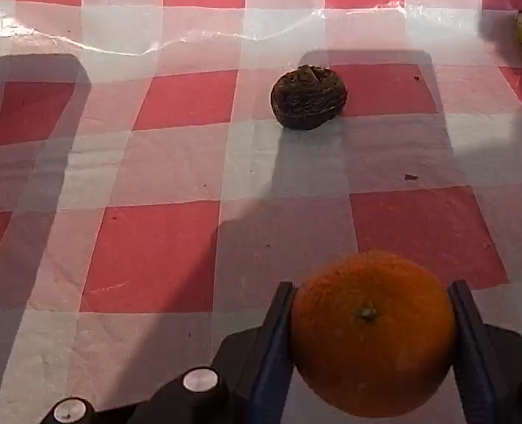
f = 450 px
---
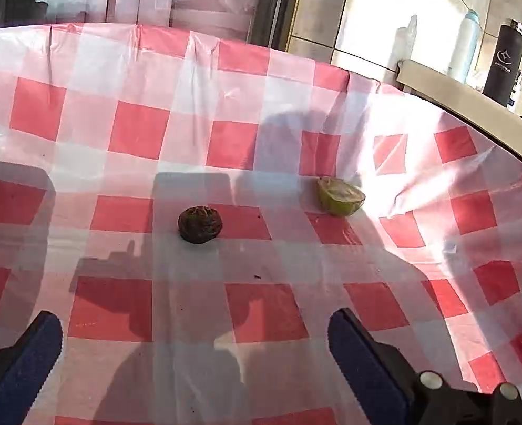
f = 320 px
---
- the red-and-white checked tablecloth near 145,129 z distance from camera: 0.315 m
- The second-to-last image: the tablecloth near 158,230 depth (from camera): 0.195 m
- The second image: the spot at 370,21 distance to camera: 0.493 m
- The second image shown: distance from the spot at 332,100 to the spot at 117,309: 0.330 m
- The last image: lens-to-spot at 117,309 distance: 0.202 m
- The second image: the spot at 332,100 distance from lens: 0.378 m
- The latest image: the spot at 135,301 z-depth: 0.213 m
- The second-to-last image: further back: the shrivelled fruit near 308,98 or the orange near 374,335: the shrivelled fruit
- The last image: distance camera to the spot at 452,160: 0.395 m
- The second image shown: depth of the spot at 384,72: 0.593 m
